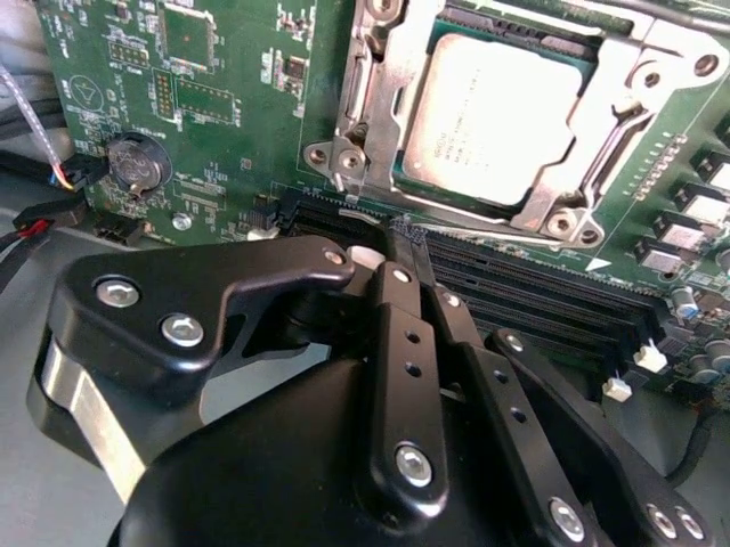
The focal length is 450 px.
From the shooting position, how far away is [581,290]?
16.1 centimetres

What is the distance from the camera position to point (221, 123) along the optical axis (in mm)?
152

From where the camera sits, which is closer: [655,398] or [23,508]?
[23,508]

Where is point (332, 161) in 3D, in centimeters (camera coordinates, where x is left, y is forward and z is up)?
(1.0, 14.6, 3.6)

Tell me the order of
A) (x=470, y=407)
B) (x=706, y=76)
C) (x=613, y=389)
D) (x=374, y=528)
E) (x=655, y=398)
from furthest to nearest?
1. (x=655, y=398)
2. (x=613, y=389)
3. (x=706, y=76)
4. (x=470, y=407)
5. (x=374, y=528)

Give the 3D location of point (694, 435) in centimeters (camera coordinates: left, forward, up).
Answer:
(-12.5, 17.0, -6.3)

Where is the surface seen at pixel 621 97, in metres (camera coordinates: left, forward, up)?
(-0.067, 0.116, 0.045)

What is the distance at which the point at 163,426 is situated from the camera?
66 millimetres

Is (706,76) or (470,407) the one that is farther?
(706,76)

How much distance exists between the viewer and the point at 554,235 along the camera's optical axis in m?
0.145

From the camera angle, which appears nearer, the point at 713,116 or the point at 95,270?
the point at 95,270

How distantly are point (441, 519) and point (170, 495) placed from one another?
3.8cm

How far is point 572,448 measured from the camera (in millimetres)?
96

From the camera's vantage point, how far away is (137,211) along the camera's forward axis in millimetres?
188

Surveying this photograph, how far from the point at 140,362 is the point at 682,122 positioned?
5.61 inches

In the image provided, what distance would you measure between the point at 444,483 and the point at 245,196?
0.134 meters

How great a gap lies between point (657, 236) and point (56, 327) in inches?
6.19

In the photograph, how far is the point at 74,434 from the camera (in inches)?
3.08

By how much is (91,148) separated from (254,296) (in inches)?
4.91

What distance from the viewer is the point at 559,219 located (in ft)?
0.460

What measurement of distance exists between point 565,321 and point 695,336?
1.90 inches

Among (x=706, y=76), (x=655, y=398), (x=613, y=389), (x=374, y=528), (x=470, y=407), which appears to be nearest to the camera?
(x=374, y=528)

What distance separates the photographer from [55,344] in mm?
73
